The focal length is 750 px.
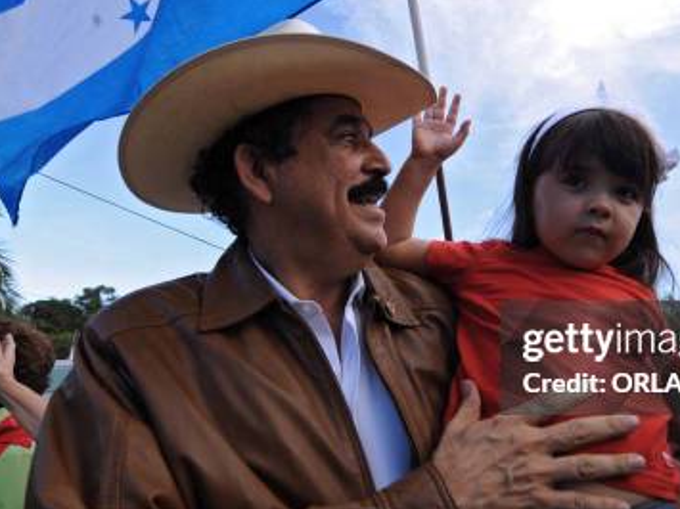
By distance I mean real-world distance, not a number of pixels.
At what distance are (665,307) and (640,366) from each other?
8.1 inches

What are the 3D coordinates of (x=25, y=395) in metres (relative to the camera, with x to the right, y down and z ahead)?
(-1.22, 0.55, 3.08)

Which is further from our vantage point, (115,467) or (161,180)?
(161,180)

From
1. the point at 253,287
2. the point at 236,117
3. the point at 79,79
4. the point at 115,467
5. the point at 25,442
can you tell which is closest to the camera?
the point at 115,467

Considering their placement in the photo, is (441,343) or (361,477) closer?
(361,477)

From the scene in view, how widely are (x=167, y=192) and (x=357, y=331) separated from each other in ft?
2.65

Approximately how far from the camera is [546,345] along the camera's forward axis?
1483 millimetres

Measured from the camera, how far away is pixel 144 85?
3647 millimetres

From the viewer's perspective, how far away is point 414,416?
1538mm

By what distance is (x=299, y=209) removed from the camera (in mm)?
1736

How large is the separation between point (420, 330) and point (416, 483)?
1.44ft

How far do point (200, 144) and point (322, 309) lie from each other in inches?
23.4

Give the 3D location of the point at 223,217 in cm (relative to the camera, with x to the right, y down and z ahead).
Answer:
(-31, -10, 205)

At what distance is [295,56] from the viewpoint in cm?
176

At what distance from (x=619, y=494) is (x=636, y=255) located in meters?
0.67

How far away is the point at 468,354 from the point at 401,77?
2.41 feet

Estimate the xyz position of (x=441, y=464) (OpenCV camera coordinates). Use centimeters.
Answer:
(18, 37, 135)

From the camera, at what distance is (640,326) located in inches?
58.1

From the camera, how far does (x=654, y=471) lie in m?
1.40

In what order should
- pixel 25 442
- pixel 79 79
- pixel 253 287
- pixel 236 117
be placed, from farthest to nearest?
pixel 79 79
pixel 25 442
pixel 236 117
pixel 253 287

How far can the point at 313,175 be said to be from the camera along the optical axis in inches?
68.6

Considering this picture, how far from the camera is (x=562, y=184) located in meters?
1.68
